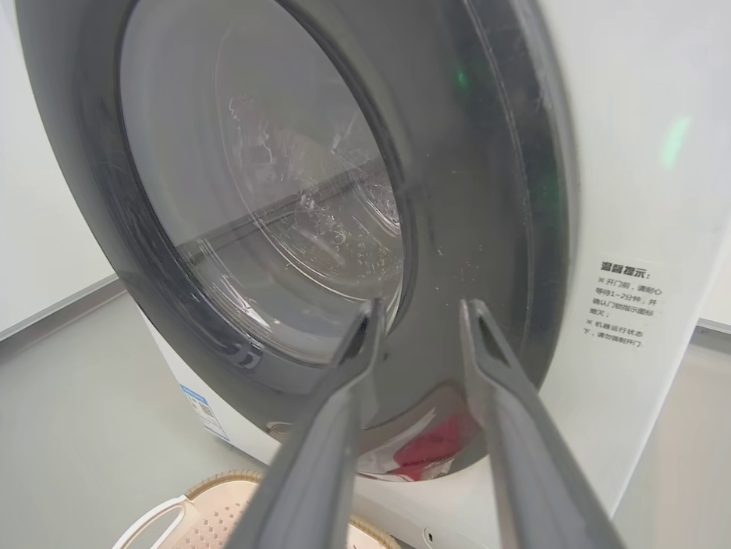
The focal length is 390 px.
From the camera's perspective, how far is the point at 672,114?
4.69 inches

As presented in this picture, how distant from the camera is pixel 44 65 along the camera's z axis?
0.313 m

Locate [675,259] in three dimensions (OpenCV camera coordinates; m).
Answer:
(0.122, -0.006, 0.138)

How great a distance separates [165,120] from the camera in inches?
12.86

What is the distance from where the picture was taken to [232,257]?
0.385 metres

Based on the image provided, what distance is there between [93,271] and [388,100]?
3.580 ft

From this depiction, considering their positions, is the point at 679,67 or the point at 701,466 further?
the point at 701,466

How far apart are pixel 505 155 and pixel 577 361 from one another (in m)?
0.113

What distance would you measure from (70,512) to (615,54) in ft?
2.579

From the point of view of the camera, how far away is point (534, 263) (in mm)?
148

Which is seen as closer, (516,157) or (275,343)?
(516,157)

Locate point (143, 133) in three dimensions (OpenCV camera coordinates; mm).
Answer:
(-186, -118, 339)

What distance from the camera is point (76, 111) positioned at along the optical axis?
330 mm

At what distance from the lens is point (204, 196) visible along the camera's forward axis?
0.364 m

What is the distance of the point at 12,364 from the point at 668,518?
121.6 cm

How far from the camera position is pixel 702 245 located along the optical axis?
0.130 meters

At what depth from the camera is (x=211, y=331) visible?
40.0cm

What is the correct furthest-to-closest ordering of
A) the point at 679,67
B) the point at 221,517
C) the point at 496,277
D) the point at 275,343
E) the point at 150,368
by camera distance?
the point at 150,368 > the point at 221,517 > the point at 275,343 > the point at 496,277 > the point at 679,67

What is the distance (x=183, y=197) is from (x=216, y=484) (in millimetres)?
309

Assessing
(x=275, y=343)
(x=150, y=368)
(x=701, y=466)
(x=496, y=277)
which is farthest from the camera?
(x=150, y=368)

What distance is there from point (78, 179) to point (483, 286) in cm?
38.5

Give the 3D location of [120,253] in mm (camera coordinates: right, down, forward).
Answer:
(-239, -21, 397)

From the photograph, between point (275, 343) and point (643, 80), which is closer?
point (643, 80)
